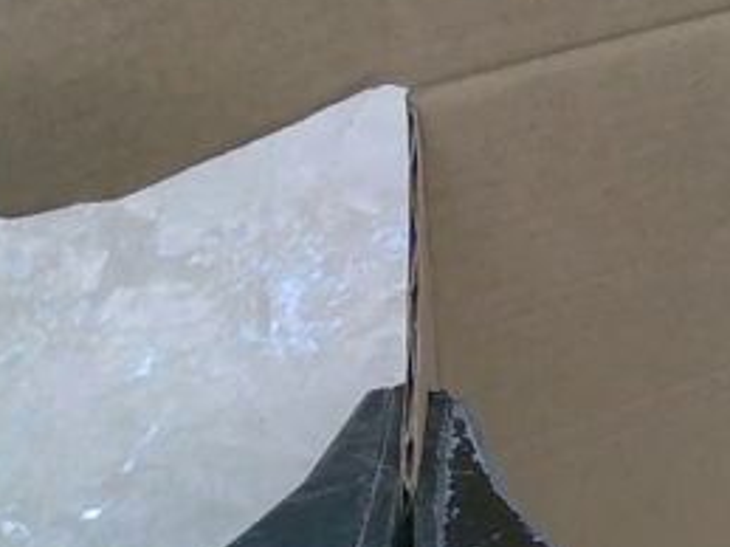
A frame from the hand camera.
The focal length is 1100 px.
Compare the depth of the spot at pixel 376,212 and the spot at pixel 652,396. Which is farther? spot at pixel 376,212
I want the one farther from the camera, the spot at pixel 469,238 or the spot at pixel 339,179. spot at pixel 339,179
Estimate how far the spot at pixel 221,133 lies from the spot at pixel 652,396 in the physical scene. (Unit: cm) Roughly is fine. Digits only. 11
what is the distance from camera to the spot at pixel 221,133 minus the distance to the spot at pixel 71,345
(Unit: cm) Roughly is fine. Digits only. -26
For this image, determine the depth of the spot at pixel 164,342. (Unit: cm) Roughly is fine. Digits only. 39
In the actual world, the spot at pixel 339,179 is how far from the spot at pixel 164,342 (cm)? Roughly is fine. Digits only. 9
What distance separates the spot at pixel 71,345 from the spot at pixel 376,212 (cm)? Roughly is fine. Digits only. 12
